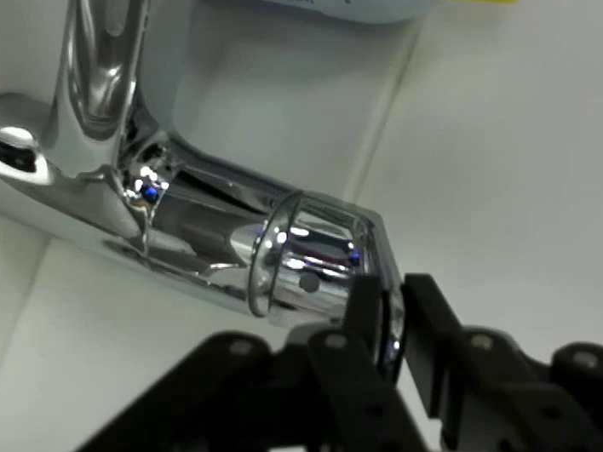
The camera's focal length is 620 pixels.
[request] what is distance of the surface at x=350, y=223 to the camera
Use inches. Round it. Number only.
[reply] 9
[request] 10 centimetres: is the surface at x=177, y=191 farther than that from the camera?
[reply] yes
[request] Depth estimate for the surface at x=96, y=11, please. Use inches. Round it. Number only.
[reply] 7
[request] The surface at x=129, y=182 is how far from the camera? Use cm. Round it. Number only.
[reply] 23
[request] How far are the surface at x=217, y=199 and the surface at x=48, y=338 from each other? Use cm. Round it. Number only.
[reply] 16
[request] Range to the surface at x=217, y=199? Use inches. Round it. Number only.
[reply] 9
